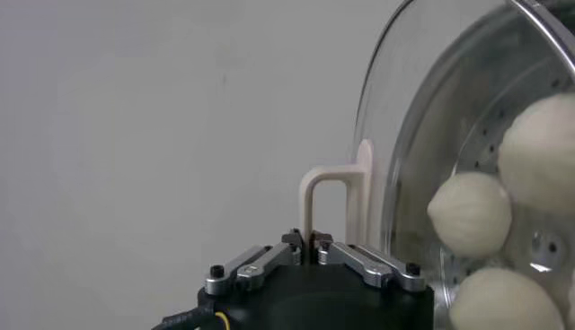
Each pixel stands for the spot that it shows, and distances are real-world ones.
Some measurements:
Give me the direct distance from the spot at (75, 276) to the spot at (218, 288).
~20.7in.

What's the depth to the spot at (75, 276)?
~20.5in.

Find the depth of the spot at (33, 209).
~20.1in.

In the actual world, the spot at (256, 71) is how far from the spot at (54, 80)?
~13.5in.

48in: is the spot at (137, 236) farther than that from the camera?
No.

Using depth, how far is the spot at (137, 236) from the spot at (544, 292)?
~21.3in.

